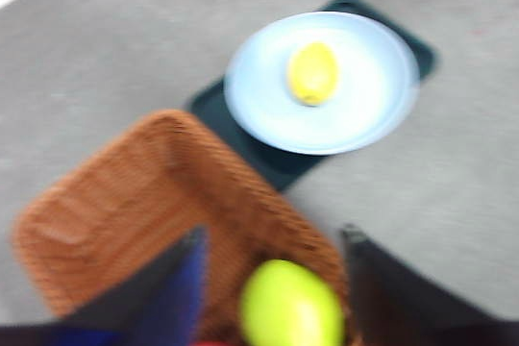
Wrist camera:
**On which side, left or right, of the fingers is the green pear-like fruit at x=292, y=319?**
right

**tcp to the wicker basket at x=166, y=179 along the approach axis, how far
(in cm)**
31.2 centimeters

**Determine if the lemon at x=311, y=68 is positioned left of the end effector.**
nope

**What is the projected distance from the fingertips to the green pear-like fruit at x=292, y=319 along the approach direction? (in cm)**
13.2 centimeters

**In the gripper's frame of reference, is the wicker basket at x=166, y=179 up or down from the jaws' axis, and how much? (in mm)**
119 millimeters down

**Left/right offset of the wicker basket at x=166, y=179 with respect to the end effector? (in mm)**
114 millimeters left

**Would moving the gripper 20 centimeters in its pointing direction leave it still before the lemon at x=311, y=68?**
yep

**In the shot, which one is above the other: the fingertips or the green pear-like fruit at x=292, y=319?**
the fingertips

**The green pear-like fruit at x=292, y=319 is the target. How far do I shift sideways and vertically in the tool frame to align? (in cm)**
1.3 centimeters right, 14.7 centimeters down

